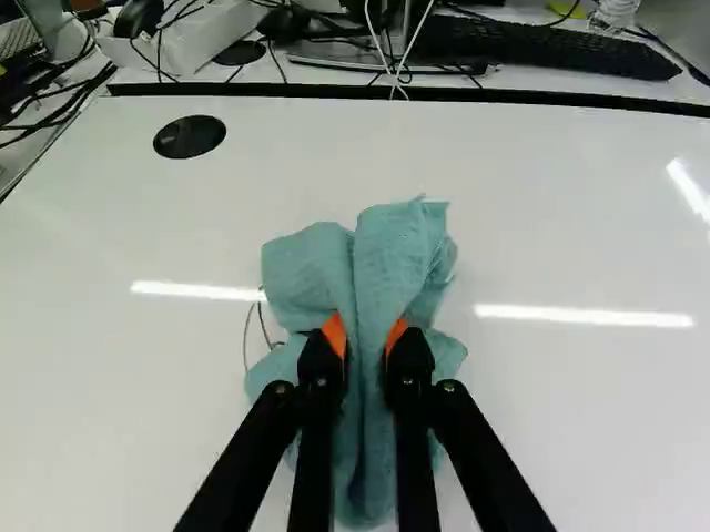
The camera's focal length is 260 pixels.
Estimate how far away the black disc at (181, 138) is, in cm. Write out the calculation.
Actual size ≈ 8.9 cm
Edge pixels: (153, 147), (225, 126)
Size in the image = √((225 - 153)² + (147 - 126)²) = 75 px
Depth = focal length × actual size / size in the image = 260 × 8.9 / 75 = 30.9 cm
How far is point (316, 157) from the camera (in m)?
0.312
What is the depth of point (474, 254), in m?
0.249
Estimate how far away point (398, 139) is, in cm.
33.0
